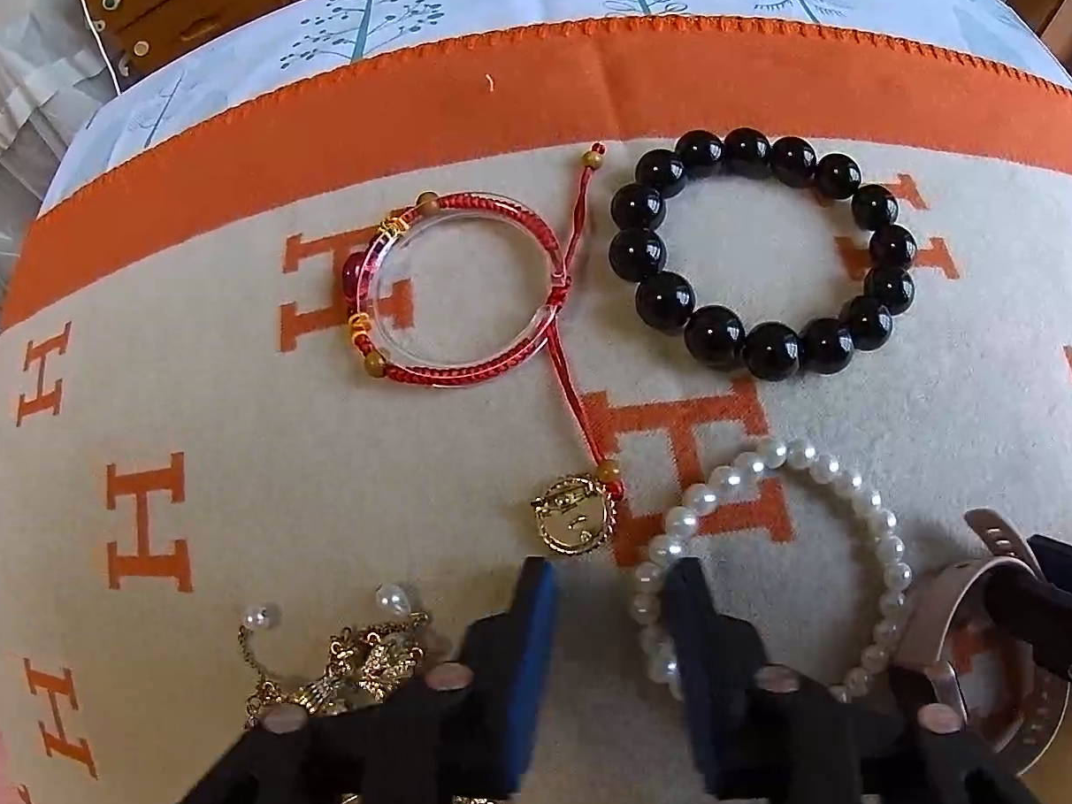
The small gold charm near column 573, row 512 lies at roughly 0.130 m from the camera.
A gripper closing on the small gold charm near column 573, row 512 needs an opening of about 0.020 m.
